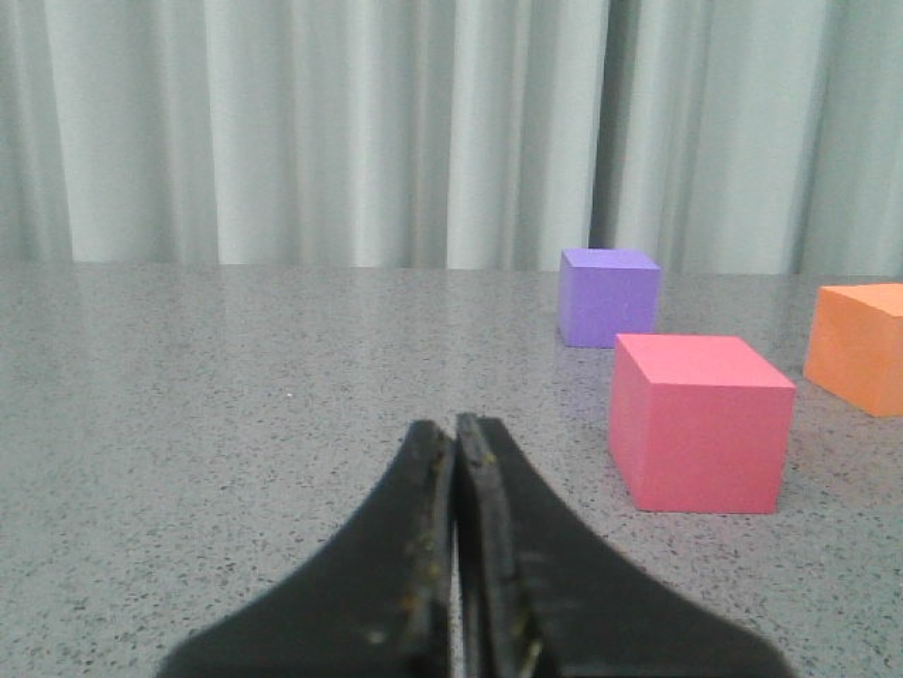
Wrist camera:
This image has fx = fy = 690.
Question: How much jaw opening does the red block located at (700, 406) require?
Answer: approx. 8.0 cm

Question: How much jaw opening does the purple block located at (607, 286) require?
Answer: approx. 6.8 cm

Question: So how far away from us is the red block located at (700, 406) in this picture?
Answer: approx. 28.4 cm

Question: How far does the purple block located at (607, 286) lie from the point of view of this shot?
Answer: approx. 47.9 cm

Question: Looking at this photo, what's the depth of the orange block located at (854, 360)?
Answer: approx. 41.1 cm

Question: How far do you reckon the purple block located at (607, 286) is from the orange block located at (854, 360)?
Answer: approx. 15.3 cm

